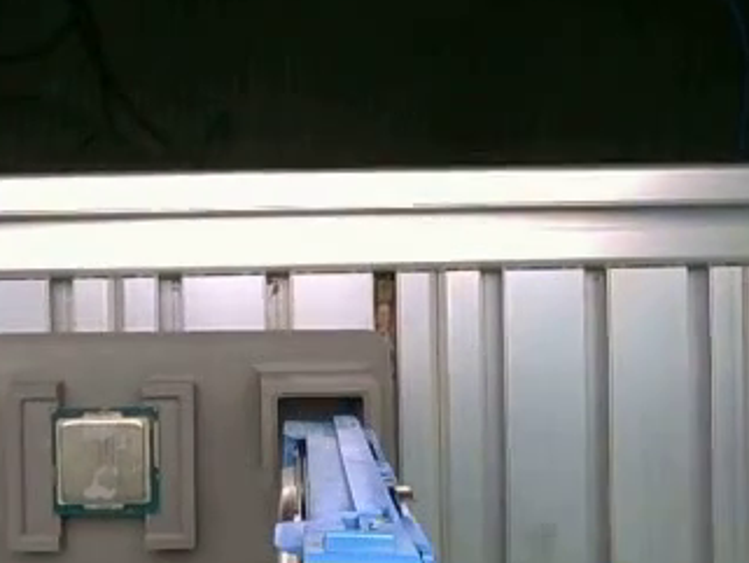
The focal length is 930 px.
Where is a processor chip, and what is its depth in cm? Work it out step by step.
Pixel: (101, 447)
Endpoints: (54, 462), (157, 462)
Apparent size = 157 - 54 = 103 px
Real size: about 3.6 cm
Depth = focal length * real size / apparent size = 930 * 3.6 / 103 = 32.5 cm
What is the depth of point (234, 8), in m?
1.181
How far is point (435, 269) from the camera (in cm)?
34.7
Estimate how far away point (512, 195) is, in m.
0.346
